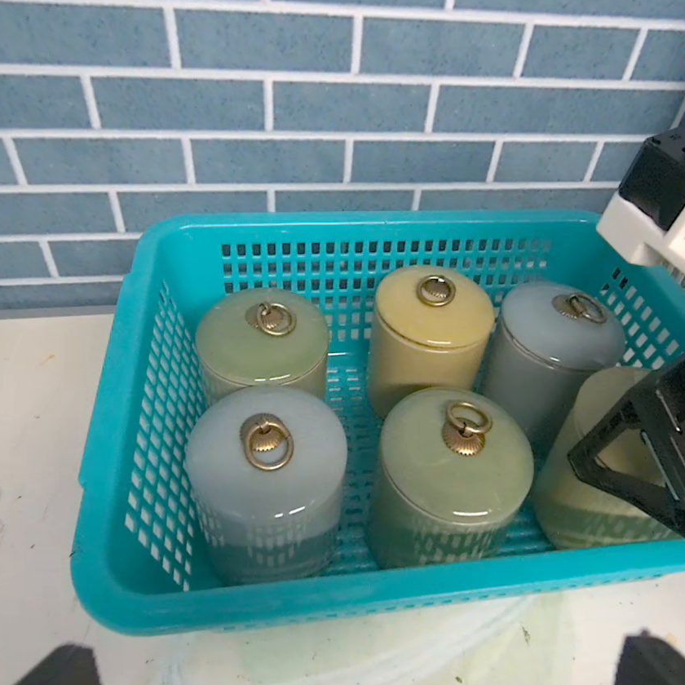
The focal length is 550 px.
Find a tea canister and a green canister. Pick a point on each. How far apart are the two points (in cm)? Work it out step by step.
Tea canister: pixel (268, 440), depth ≈ 26.7 cm
Green canister: pixel (262, 338), depth ≈ 32.1 cm
Offset in the image plane ≈ 4.8 cm
Depth offset = 32.1 − 26.7 = 5.4 cm
Total distance = √(offset in the image plane² + depth offset²) = √(4.8² + 5.4²) = 7.2 cm
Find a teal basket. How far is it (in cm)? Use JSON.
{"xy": [154, 559], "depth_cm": 26.3}
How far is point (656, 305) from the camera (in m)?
0.36
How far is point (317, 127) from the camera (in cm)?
42.2
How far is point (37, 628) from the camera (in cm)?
29.5
